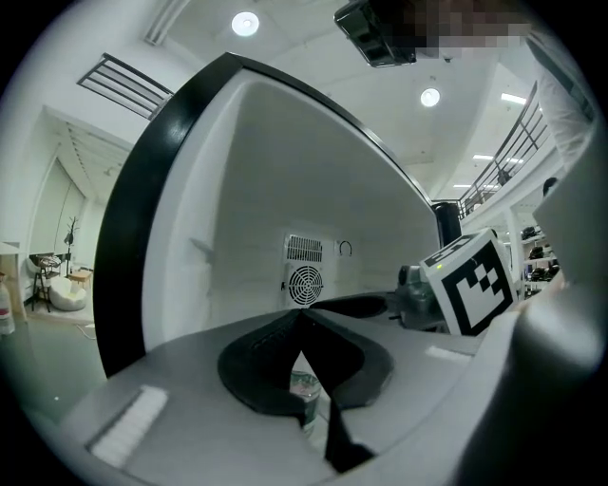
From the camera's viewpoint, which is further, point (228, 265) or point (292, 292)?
point (292, 292)

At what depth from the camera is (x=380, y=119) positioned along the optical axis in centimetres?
360.6

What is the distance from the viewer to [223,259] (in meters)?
0.220

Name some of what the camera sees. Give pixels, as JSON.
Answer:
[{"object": "bottle", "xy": [307, 389]}]

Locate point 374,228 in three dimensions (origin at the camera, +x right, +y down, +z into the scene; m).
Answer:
(0.172, -0.022, 0.302)

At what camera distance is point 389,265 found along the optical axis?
0.305 m

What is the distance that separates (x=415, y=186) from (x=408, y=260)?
0.172 meters

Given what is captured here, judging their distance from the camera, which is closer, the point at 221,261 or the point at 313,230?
the point at 221,261

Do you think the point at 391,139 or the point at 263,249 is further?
the point at 391,139

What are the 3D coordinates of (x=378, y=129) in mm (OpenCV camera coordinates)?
(2869, -3928, 4023)

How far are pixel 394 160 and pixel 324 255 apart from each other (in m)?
0.240

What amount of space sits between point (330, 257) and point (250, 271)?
189mm

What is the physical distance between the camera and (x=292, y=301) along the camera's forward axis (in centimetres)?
26.9

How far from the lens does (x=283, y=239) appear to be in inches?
11.16

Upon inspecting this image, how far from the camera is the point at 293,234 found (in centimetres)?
29.6

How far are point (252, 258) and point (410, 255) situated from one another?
328mm

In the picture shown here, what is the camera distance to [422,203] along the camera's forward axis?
0.193 m

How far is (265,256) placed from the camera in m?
0.260
